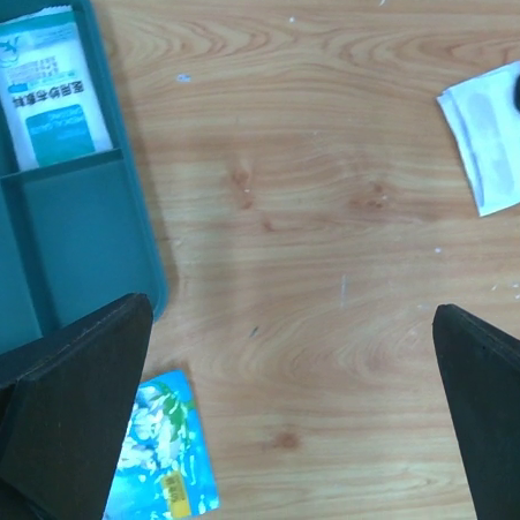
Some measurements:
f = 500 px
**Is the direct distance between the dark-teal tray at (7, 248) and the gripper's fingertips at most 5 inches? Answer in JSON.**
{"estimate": false}

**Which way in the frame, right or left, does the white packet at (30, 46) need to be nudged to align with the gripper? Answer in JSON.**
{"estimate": "right"}

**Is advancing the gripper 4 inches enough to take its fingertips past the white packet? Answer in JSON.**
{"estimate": false}

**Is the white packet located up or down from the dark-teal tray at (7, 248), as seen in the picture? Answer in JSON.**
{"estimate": "up"}

